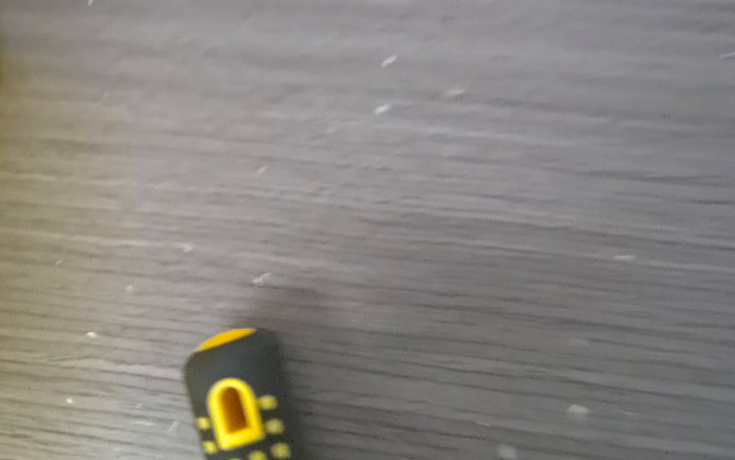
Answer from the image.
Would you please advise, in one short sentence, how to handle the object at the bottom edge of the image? Please grip it gently across its narrow sides, taking care because its other end is out of view.
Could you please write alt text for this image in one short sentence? A blurry view of a grey wood-grain surface with pale specks and the end of a black and yellow object at the bottom.
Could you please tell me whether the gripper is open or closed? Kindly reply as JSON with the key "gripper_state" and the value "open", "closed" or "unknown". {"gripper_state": "unknown"}
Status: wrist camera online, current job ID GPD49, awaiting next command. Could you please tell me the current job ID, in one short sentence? The current job ID is GPD49.
From the viewpoint of this shot, is the table seen at <657, 173> under 30 cm away? Yes.
what is distance between the table seen at <657, 173> and the spot at <732, 194> 2.0 cm.
